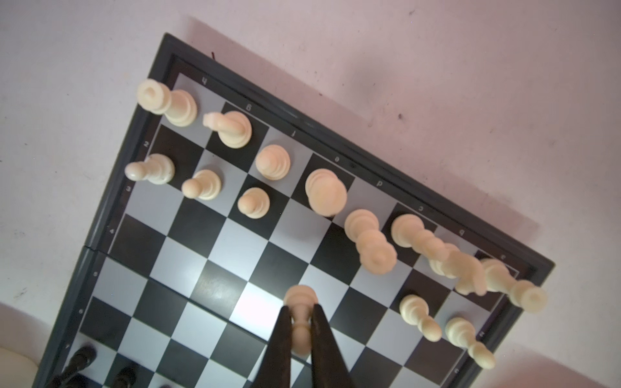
Input: How far off is the cream pawn seen at <301, 319> from whoever took this picture, in cm?
Output: 8.6 cm.
Input: How far from the camera would you say the board seen at <208, 255> is, in cm?
Output: 13.1 cm.
Input: How far back from the lens is the spot at <556, 113>, in cm?
Output: 13.4 cm.
Input: What's the distance from my viewpoint to the spot at <233, 60>, in cm?
Output: 13.6 cm.
Input: Give me the direct distance from the board seen at <208, 255> to the cream pawn seen at <301, 319>. Answer in cm.
Output: 7.3 cm.
Input: Could you estimate how far the spot at <380, 115> is from the camera, in cm?
Output: 13.7 cm.
Input: Please tell me the depth of the spot at <78, 129> as seen from the camera. Answer in cm.
Output: 14.4 cm.
